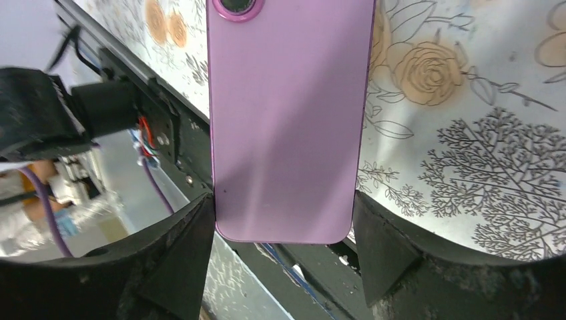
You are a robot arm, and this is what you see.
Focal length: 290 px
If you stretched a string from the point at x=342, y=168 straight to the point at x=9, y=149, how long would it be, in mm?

303 mm or so.

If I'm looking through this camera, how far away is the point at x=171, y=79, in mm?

The point at x=171, y=79 sits about 290 mm away.

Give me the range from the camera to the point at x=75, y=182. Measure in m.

About 1.126 m.

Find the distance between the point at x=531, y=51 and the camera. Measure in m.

It's about 0.099 m away.

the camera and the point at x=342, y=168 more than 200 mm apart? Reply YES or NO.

NO

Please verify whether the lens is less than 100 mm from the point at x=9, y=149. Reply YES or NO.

NO

